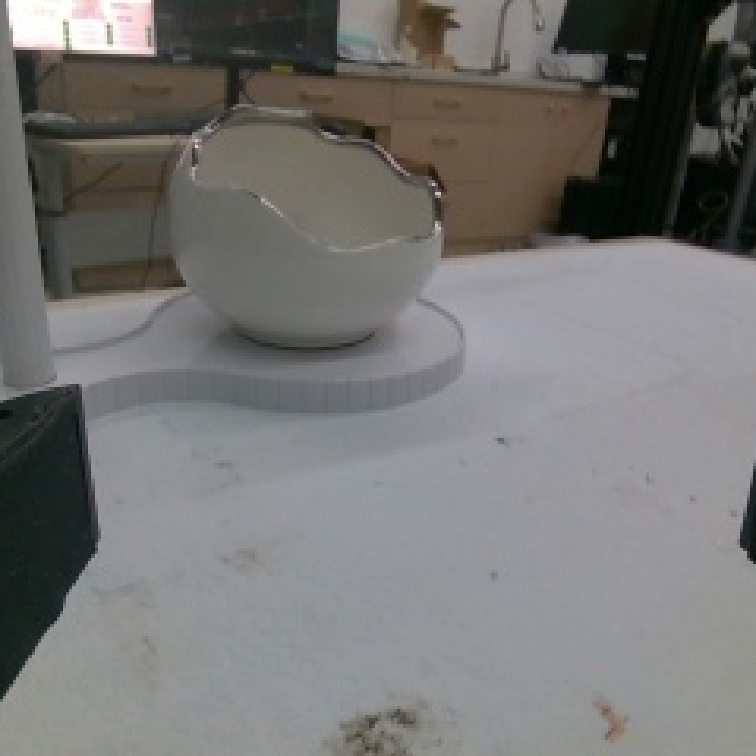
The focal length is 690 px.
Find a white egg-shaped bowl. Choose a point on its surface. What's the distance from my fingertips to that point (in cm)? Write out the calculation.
Where the fingertips would meet: pixel (408, 423), depth ≈ 11.4 cm
White egg-shaped bowl: pixel (278, 266), depth ≈ 29.3 cm
Forward = object depth − fingertip depth = 29.3 − 11.4 = 17.9 cm
Right of the fingertips ≈ -4.0 cm
Down from the fingertips ≈ -5.5 cm
Total distance = √(forward² + right² + down²) = √(17.9² + (-4.0)² + (-5.5)²) = 19.1 cm
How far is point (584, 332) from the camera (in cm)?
43.3
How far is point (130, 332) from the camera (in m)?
0.346
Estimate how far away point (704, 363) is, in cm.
39.4
